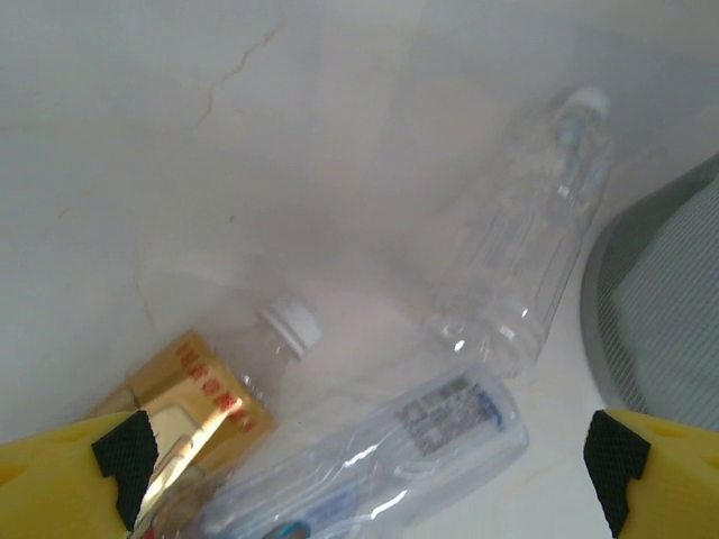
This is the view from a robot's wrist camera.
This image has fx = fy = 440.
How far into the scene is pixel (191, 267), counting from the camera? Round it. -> I'd estimate 26 centimetres.
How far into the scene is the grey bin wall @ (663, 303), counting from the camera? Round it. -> I'd estimate 22 centimetres.
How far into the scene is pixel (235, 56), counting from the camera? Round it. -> I'd estimate 30 centimetres.
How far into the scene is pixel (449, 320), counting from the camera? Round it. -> I'd estimate 25 centimetres.
